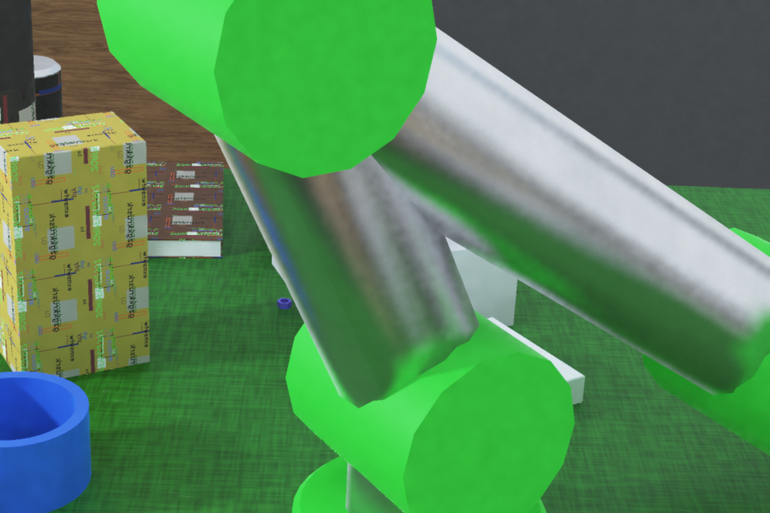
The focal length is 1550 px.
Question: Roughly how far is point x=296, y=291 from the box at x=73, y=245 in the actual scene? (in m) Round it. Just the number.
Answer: 0.30

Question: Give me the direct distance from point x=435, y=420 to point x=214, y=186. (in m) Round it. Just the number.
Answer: 0.62

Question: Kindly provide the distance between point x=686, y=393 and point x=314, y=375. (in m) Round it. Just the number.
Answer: 0.23

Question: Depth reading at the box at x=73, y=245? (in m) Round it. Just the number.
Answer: 1.02

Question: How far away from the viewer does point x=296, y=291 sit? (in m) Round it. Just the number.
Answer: 0.76

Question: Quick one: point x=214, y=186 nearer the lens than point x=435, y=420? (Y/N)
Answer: N

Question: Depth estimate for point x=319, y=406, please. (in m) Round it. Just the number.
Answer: 0.83

